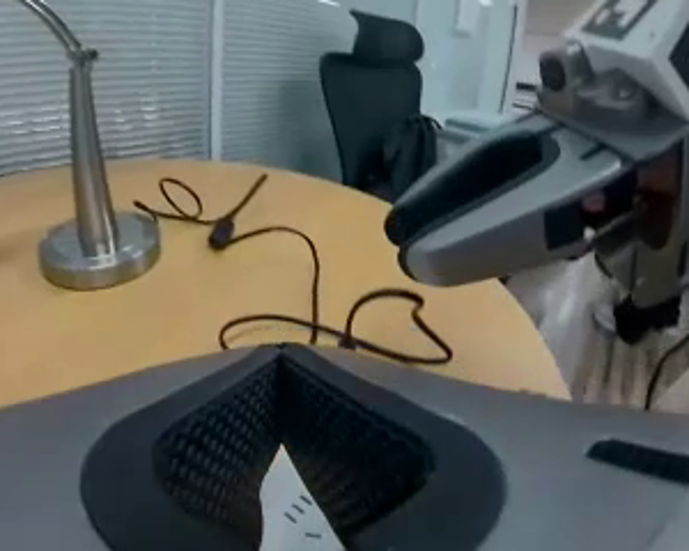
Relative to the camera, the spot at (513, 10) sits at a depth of 240.9 centimeters.
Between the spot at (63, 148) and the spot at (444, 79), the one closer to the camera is the spot at (63, 148).
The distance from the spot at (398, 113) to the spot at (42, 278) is 114.8 centimeters.
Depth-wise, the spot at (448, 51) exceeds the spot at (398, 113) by 63.2 centimeters.
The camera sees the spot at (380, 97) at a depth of 105.7 centimeters.
